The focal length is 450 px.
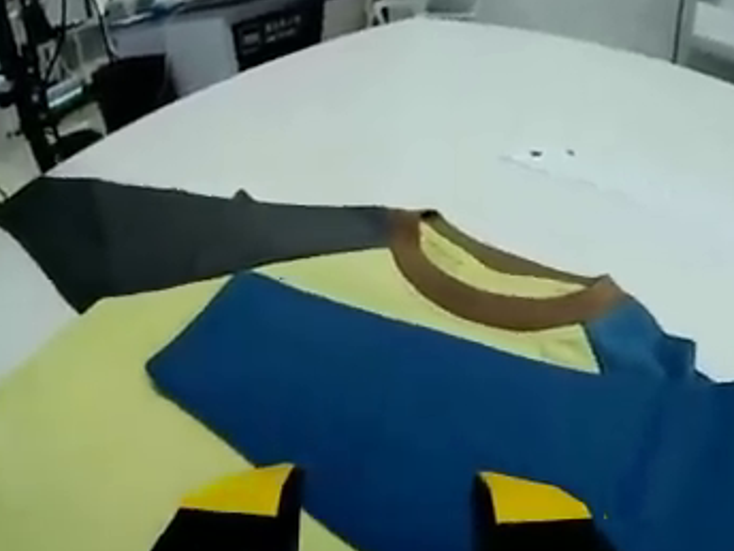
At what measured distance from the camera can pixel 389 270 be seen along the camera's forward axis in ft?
0.812

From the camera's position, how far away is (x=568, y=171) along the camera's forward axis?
1.095ft

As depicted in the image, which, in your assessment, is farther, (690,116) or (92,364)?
(690,116)

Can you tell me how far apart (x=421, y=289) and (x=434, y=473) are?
0.101m

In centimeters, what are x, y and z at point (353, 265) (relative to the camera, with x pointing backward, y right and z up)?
(-25.3, -0.8, 0.5)

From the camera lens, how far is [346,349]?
210 millimetres

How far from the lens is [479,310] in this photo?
0.719ft

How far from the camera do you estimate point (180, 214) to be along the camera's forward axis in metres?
0.315

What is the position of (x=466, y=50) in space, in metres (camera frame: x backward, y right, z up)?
(-0.645, 0.158, 0.359)

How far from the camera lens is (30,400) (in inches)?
7.59

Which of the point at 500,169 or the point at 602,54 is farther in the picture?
the point at 602,54

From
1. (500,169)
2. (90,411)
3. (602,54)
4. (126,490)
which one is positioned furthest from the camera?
(602,54)

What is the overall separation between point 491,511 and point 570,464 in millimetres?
87

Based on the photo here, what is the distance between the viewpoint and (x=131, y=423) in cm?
18.5

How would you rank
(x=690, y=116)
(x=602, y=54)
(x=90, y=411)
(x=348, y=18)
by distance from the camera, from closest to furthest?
1. (x=90, y=411)
2. (x=690, y=116)
3. (x=602, y=54)
4. (x=348, y=18)

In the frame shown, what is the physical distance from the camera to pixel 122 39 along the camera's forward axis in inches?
83.23

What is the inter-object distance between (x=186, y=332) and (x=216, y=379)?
3.8 cm

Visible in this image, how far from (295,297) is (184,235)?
110 millimetres

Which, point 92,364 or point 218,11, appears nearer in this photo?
point 92,364

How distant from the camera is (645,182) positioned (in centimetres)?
31.8

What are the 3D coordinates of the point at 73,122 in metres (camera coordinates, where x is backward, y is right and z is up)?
(-3.021, -2.448, 1.256)

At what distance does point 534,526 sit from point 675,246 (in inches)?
10.22

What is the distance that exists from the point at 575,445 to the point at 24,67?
0.830m
